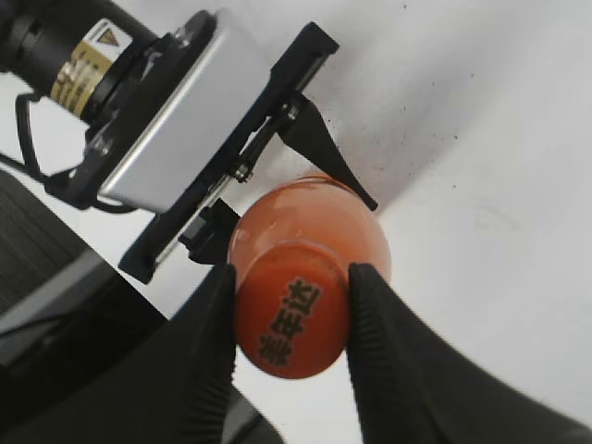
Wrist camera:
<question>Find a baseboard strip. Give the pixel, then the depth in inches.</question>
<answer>No baseboard strip visible</answer>
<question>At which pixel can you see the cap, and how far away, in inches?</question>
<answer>(291, 315), 4.2 inches</answer>
